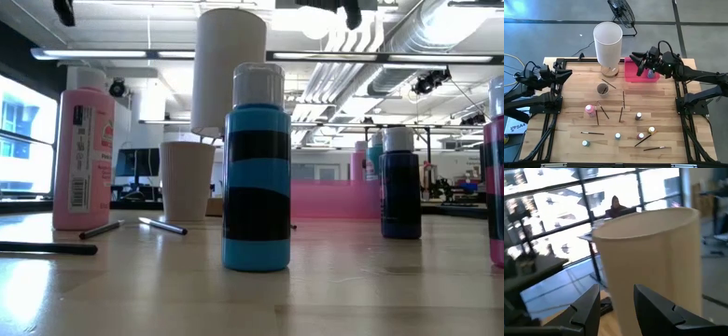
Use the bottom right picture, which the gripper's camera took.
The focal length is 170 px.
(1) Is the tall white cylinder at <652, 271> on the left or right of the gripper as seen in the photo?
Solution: right
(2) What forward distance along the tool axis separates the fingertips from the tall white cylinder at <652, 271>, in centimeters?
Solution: 9.0
